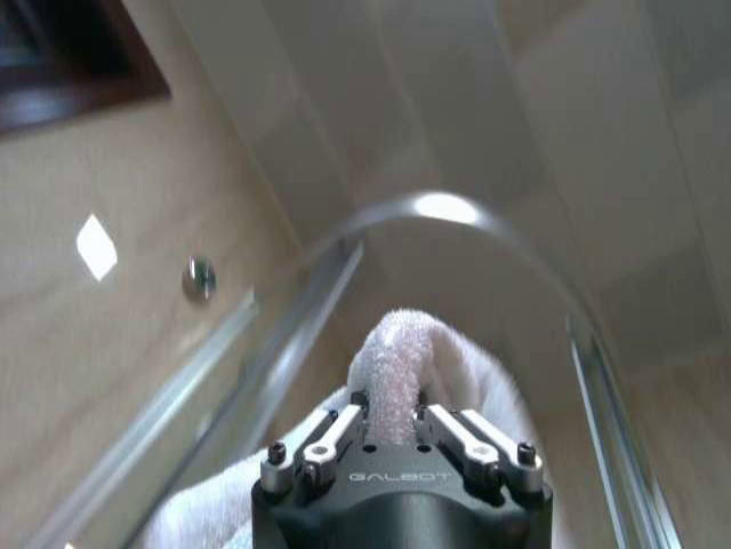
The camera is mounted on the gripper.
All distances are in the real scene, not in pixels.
The spot at pixel (30, 455) and the spot at pixel (177, 52) are 98.8 centimetres apart.
Of the spot at pixel (192, 361) and the spot at pixel (691, 399), the one in front from the camera's view is the spot at pixel (192, 361).
The photo places the spot at pixel (271, 398) at a depth of 55.4 centimetres.
Between the spot at pixel (211, 132) and the spot at pixel (474, 23), the greater distance from the camera belongs to the spot at pixel (211, 132).
Of the spot at pixel (177, 52) and the spot at pixel (30, 455), the one in front from the camera's view is the spot at pixel (30, 455).
